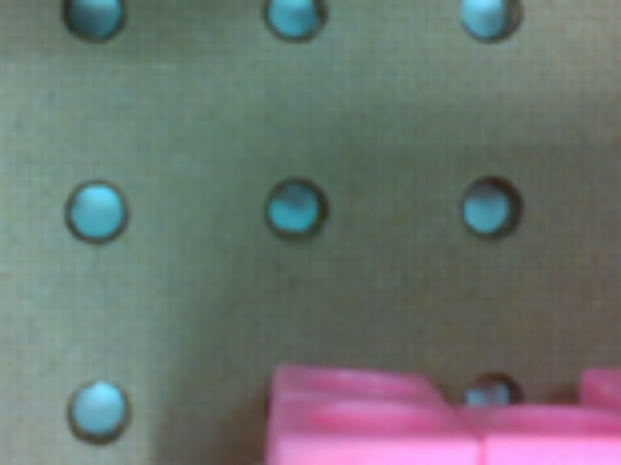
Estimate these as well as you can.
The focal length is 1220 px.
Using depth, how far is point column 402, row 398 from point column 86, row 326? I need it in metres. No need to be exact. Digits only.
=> 0.04
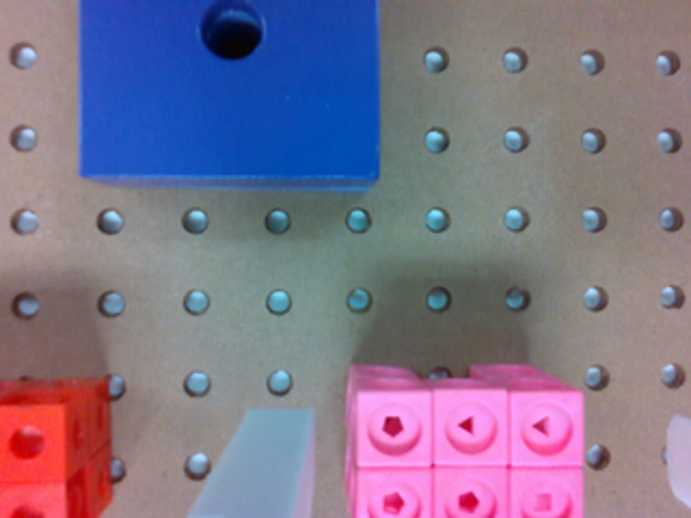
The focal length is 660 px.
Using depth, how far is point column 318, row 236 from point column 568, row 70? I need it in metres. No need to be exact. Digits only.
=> 0.10
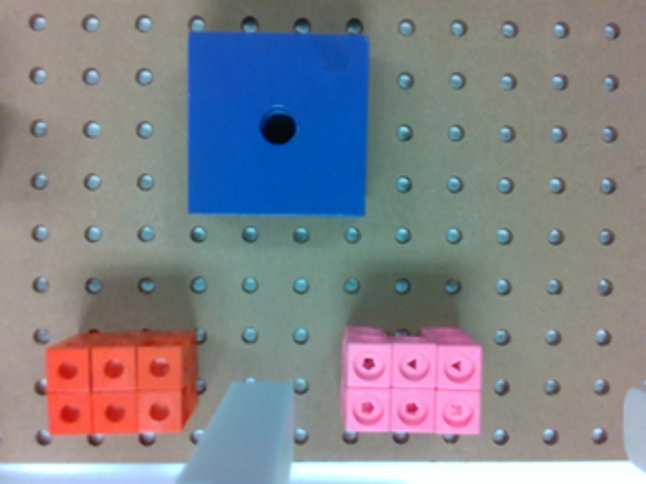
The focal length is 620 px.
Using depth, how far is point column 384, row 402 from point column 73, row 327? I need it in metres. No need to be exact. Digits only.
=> 0.16
